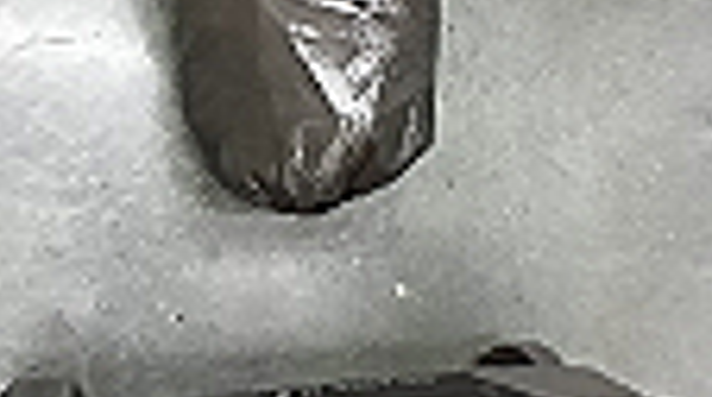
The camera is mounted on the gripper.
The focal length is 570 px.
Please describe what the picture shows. The blurry picture shows a dark, shiny, wrinkled object with a rounded end at the top, a pale grey speckled surface, and part of another dark object along the bottom edge.
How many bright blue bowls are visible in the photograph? None are visible.
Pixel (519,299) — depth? Maybe 90.7 cm.
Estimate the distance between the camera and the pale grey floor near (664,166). Depth: 109.1 cm.
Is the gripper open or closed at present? It cannot be determined with confidence, as no gripper fingers are clearly identifiable in the view.
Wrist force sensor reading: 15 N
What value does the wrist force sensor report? 15 N
